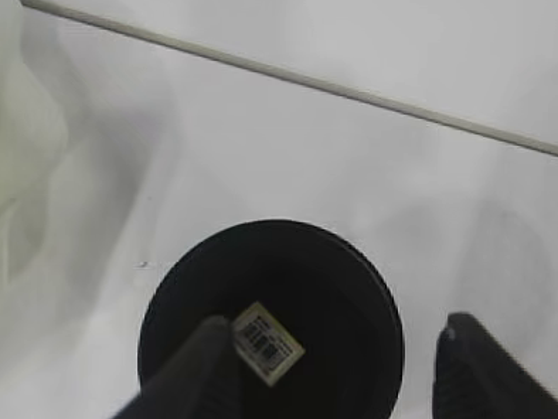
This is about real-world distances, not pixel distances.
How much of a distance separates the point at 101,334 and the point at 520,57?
0.815ft

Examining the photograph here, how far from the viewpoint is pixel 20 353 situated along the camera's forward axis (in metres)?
0.33

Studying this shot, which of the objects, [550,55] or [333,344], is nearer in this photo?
[333,344]

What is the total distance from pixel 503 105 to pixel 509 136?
17mm

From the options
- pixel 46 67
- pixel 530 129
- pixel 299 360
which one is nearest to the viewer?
pixel 299 360

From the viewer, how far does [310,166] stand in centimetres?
34.5

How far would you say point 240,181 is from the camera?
346 mm

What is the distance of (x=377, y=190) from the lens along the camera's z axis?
339 millimetres

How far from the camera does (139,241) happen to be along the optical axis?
34.1cm

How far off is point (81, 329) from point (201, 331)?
0.782ft

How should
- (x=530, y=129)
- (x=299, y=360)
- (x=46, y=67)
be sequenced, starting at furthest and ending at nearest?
(x=46, y=67) > (x=530, y=129) > (x=299, y=360)

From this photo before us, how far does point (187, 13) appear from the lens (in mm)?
374

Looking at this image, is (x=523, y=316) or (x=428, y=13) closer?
(x=523, y=316)

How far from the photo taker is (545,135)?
34.1 cm

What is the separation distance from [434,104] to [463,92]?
1.7 centimetres

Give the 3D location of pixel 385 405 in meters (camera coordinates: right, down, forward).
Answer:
(0.033, 0.061, 0.216)

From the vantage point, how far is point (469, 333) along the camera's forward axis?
108 mm

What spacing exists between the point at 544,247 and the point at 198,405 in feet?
0.89

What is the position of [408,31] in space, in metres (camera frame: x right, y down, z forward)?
(0.068, -0.094, 0.362)

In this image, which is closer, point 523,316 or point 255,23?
point 523,316

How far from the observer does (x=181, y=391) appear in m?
0.09

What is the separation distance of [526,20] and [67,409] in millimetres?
295

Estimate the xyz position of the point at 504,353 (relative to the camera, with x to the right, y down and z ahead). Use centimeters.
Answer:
(3.3, 2.1, 10.1)
